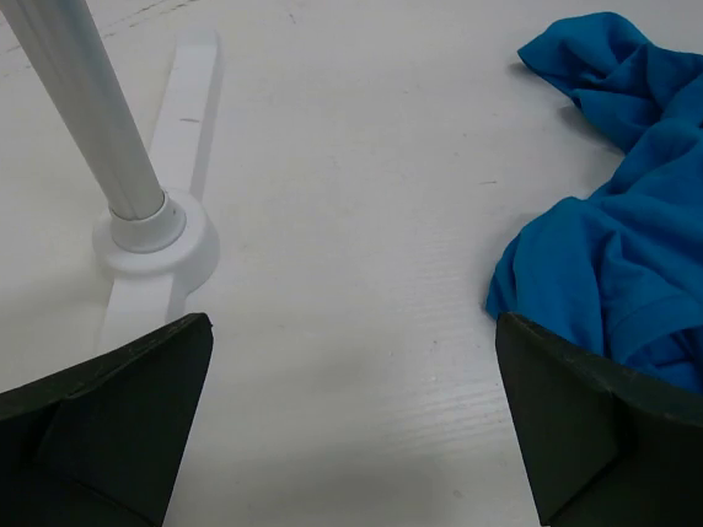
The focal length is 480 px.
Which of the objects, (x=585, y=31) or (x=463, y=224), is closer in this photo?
(x=463, y=224)

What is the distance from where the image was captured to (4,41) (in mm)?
389

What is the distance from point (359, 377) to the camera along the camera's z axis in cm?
22.5

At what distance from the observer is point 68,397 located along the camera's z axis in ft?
0.277

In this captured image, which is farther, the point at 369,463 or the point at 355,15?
the point at 355,15

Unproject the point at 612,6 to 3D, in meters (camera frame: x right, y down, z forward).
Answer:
(0.227, -0.224, 0.410)

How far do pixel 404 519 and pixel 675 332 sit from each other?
0.480 ft

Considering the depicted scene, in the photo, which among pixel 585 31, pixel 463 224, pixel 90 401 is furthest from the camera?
pixel 585 31

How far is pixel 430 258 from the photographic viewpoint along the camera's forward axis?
0.263 meters

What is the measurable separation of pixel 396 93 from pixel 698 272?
0.722 ft

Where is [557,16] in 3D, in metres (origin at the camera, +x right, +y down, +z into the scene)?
(0.174, -0.209, 0.402)

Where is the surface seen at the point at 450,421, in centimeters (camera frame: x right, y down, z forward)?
(4.4, 7.1, 21.2)

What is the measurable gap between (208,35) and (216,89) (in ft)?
0.165

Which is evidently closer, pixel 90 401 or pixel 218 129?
pixel 90 401

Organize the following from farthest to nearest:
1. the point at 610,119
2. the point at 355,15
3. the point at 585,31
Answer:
1. the point at 355,15
2. the point at 585,31
3. the point at 610,119

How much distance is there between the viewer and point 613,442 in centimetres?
7.6

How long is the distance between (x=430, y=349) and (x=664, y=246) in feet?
0.415

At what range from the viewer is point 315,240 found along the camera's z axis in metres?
0.271

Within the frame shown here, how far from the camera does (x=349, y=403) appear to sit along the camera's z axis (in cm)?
21.8

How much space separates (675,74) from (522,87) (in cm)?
9.5

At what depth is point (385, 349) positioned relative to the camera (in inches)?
9.17

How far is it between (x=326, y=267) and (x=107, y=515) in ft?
0.578

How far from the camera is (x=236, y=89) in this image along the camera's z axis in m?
0.350
